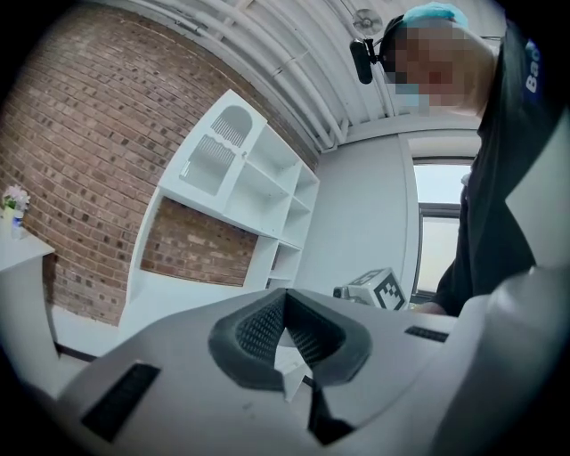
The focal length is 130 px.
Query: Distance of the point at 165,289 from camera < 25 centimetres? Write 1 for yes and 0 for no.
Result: 0
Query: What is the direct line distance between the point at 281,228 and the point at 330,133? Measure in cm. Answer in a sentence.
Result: The actual distance between the point at 281,228 and the point at 330,133 is close to 156.0 centimetres.
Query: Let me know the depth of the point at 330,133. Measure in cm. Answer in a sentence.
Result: The point at 330,133 lies at roughly 153.8 centimetres from the camera.
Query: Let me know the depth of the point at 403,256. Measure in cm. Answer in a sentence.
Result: The distance between the lens and the point at 403,256 is 80.4 centimetres.
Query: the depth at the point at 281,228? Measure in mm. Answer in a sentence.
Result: The point at 281,228 has a depth from the camera of 867 millimetres.
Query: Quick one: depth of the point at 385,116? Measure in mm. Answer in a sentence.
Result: From where the picture was taken, the point at 385,116 is about 1110 millimetres away.
